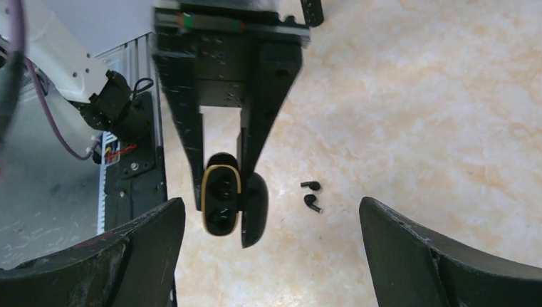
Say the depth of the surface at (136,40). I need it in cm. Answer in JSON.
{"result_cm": 78.6}
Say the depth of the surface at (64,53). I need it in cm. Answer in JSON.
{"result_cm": 42.8}
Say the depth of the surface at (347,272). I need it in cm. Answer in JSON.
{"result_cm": 38.4}
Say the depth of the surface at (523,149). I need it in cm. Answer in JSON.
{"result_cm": 39.1}
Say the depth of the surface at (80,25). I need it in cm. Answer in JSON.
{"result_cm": 73.2}
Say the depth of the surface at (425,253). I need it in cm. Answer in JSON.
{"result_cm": 8.2}
